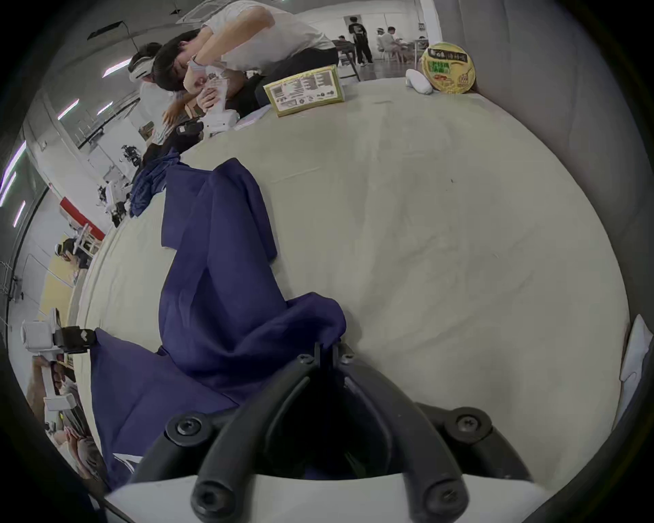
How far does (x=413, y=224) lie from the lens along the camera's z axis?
0.414 feet

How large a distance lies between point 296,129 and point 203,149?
376 millimetres

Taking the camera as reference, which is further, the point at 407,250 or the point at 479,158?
the point at 479,158

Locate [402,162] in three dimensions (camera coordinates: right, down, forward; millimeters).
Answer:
(73, -96, 162)

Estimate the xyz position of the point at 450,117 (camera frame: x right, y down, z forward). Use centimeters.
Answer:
(18.5, -21.5, 19.6)

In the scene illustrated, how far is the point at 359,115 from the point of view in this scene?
24.8 centimetres

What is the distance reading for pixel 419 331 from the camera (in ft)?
0.305

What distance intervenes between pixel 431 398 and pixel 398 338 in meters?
0.039

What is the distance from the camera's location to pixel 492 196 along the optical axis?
0.118 meters

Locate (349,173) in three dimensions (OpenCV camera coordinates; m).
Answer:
(0.021, -0.084, 0.171)

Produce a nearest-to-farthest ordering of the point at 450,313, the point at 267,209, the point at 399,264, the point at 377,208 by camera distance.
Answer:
the point at 450,313, the point at 399,264, the point at 377,208, the point at 267,209

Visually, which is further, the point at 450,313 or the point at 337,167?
the point at 337,167

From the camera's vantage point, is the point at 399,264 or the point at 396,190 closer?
the point at 399,264

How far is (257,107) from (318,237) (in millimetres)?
702

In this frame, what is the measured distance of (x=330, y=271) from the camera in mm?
125

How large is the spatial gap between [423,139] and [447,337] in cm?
20.9

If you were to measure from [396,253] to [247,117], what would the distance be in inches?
25.46

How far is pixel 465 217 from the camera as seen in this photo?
0.117 meters

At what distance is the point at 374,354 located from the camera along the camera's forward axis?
0.095 metres

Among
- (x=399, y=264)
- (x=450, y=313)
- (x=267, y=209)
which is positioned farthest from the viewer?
(x=267, y=209)

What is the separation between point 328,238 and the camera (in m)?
0.139

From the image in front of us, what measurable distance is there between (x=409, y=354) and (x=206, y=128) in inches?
31.69

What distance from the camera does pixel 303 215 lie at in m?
0.158
